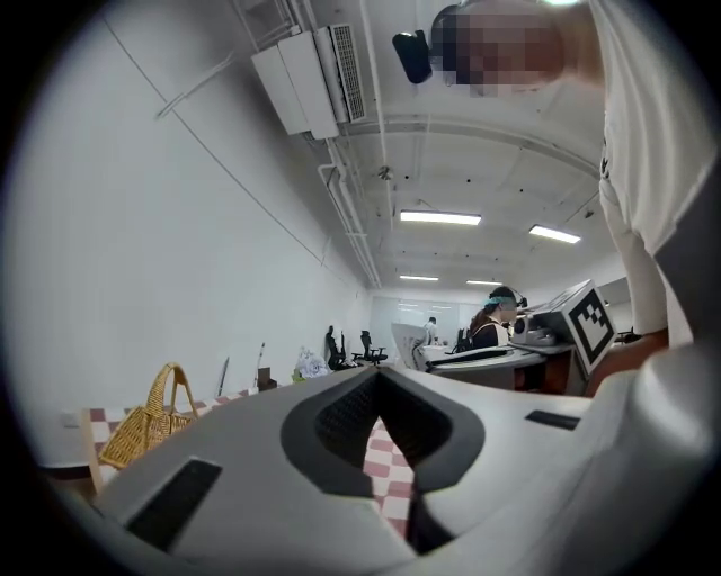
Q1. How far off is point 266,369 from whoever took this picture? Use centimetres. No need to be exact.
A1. about 73 centimetres

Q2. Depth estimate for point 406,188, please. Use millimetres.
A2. about 2480 millimetres

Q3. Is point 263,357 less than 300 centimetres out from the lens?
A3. yes

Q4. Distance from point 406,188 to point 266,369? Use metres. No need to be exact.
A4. about 2.87 metres

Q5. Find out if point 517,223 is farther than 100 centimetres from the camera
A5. yes

